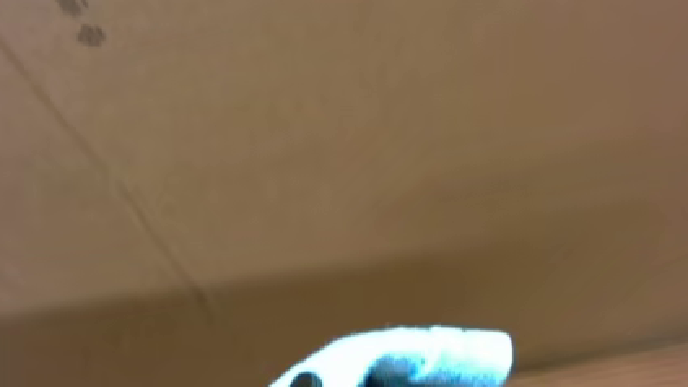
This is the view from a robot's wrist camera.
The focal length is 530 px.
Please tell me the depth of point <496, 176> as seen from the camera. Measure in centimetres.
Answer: 41.2 cm.
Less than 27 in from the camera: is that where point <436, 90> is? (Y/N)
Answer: Y.
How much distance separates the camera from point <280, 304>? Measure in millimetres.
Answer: 501 mm.
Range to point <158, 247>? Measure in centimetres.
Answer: 42.9 cm.
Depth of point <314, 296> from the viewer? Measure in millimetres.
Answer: 498 mm.
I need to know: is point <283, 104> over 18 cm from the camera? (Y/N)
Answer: Y.
